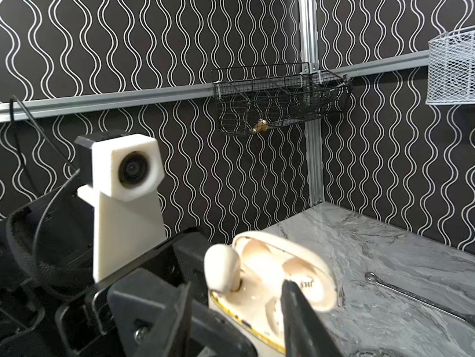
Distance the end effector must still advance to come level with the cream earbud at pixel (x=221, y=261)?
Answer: 0.4 inches
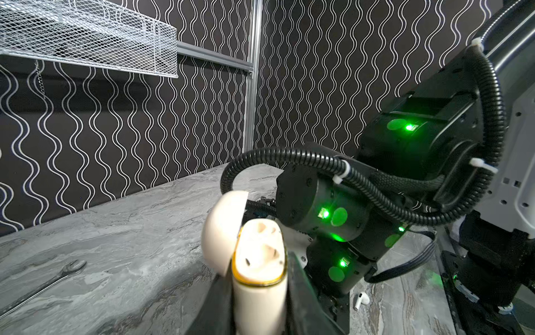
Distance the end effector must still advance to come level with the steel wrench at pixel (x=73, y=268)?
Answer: 5.6 inches
